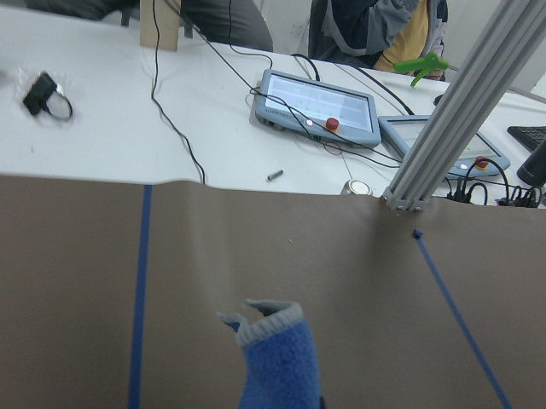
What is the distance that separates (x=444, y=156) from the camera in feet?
1.760

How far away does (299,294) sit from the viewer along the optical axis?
1.751 feet

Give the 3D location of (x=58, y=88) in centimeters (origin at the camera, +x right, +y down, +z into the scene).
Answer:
(-47.9, -26.5, 88.1)

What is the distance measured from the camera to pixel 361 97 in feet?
3.432

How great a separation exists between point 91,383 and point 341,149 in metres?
0.676

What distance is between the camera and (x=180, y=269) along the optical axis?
543 millimetres

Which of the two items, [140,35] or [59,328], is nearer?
[59,328]

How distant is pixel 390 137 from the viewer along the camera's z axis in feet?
3.211

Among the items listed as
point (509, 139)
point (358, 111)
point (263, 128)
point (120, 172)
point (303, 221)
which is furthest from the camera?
point (509, 139)

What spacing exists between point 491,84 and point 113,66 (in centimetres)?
84.9

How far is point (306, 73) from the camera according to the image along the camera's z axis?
113.0 centimetres

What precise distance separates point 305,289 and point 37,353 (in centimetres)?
32.6

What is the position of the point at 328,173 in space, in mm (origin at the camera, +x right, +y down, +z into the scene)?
(116, -71, 843)

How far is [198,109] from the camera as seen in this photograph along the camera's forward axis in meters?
0.937

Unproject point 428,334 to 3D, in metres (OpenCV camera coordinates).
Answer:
(0.197, 0.162, 0.503)

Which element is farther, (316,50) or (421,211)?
(316,50)

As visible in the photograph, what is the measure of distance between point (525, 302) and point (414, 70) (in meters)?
0.888

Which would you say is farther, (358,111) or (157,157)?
(358,111)

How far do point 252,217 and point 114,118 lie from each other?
421 millimetres

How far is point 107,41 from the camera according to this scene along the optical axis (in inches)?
41.74

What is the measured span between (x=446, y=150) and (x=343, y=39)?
39.02 inches

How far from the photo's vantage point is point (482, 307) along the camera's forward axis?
541 mm

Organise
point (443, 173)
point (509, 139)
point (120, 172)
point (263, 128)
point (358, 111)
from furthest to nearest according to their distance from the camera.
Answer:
point (509, 139)
point (358, 111)
point (263, 128)
point (120, 172)
point (443, 173)
